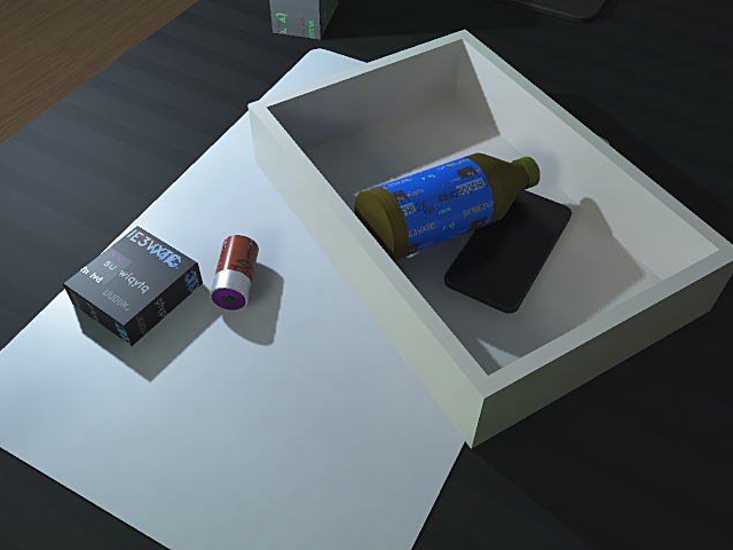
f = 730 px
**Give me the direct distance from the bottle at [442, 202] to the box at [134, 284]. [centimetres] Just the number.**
27.2

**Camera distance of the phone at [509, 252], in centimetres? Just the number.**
67.7

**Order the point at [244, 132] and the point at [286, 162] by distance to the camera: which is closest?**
point at [286, 162]

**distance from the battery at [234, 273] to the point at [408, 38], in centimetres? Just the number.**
44.9

